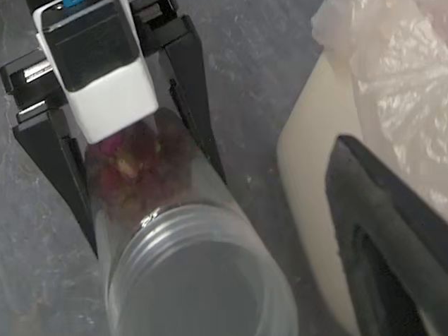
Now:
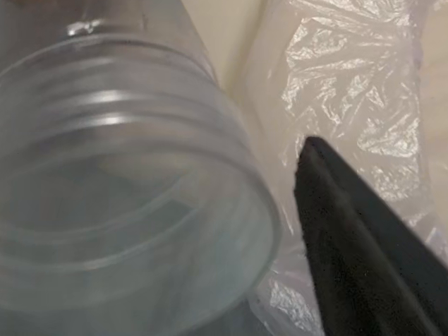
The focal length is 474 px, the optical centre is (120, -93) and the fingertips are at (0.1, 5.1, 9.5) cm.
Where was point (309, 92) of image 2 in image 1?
[415, 150]
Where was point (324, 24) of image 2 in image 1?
[394, 91]
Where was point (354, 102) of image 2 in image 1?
out of view
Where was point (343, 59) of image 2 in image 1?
[420, 109]
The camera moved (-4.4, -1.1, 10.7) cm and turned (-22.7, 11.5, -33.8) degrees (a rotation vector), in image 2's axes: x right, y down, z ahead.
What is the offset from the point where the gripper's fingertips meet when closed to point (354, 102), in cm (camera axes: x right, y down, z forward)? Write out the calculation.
Match in image 1: out of view, so can't triangulate
Depth by eye ~ 20.7 cm
Right of the camera ~ 10.2 cm
Down from the camera ~ 8.0 cm
Offset = (right, down, depth) - fingertips = (10.2, 8.0, 20.7) - (0.1, 5.1, 9.5) = (10.1, 2.9, 11.2) cm
If I closed now, would that point be between the fingertips? no
